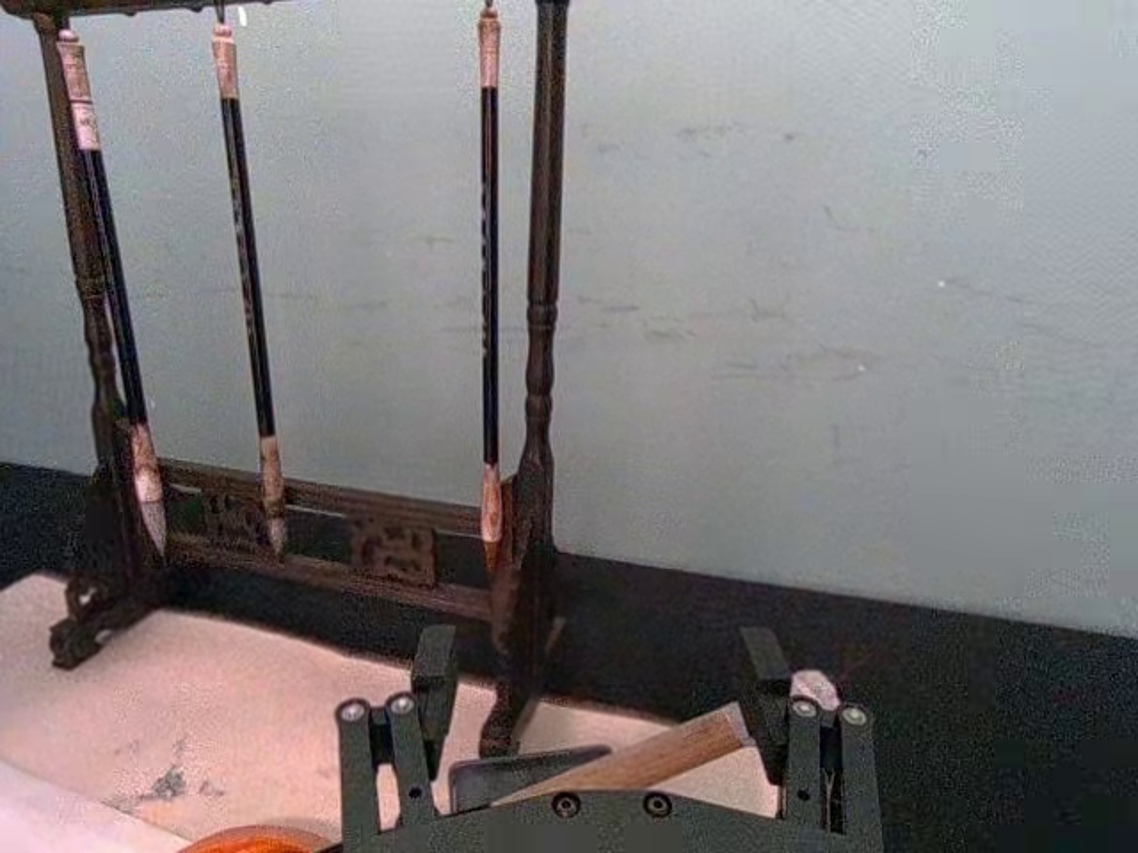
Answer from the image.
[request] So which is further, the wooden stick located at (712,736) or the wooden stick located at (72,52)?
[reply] wooden stick located at (72,52)
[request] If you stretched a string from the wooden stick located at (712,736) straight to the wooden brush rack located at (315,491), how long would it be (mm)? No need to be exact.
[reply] 234
